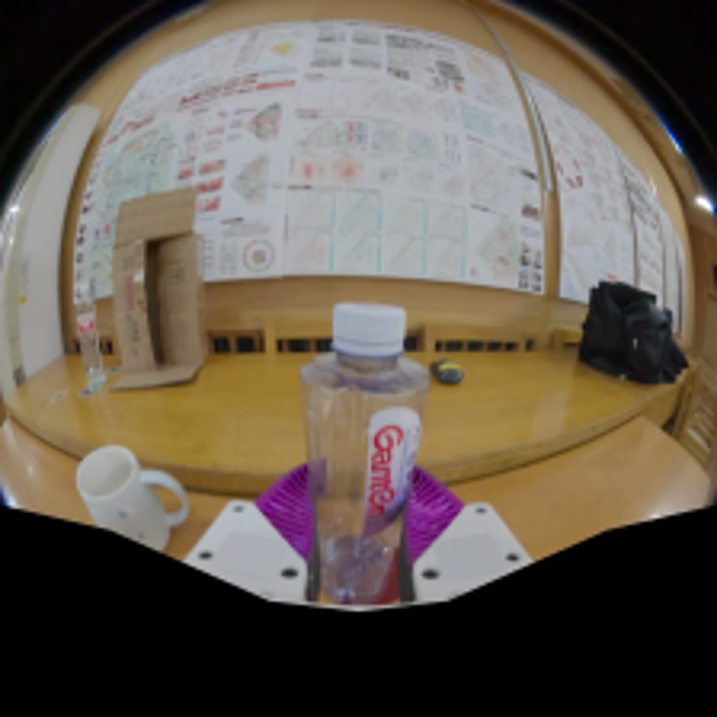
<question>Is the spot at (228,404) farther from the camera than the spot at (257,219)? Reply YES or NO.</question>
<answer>NO</answer>
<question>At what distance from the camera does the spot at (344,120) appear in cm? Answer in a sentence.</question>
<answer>Along the camera's viewing axis, the spot at (344,120) is 56 centimeters out.</answer>
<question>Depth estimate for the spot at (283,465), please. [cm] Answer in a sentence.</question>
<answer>The camera is separated from the spot at (283,465) by 29 centimeters.</answer>
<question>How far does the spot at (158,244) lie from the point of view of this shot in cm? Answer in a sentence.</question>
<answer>The photo places the spot at (158,244) at a depth of 46 centimeters.</answer>
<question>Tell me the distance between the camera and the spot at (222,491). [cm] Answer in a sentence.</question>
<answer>From the lens, the spot at (222,491) is about 27 centimeters away.</answer>
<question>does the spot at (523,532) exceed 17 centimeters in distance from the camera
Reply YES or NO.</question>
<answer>YES</answer>
